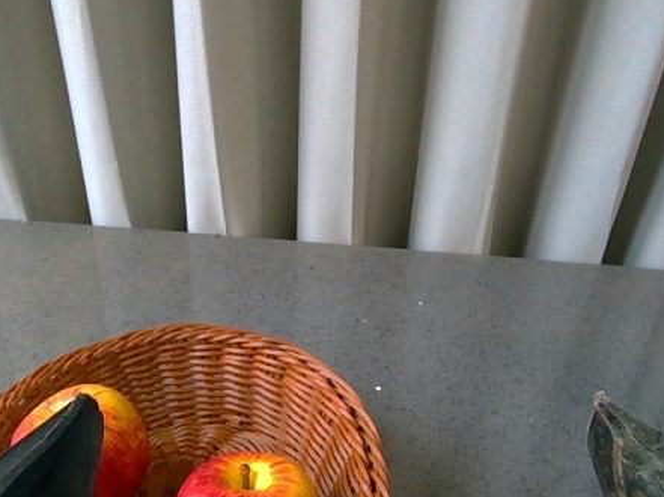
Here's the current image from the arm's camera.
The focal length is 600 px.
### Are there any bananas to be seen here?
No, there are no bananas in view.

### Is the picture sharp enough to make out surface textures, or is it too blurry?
It's sharp enough to make out surface textures, though slightly grainy.

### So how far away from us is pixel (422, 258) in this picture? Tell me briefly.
The image puts pixel (422, 258) at a depth of 665 millimetres.

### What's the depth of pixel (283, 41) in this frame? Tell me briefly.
Along the camera's viewing axis, pixel (283, 41) is 606 millimetres out.

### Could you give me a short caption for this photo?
Red and yellow apples in a woven basket on a grey surface, with pale curtains behind.

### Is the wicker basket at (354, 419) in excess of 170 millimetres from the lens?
Yep.

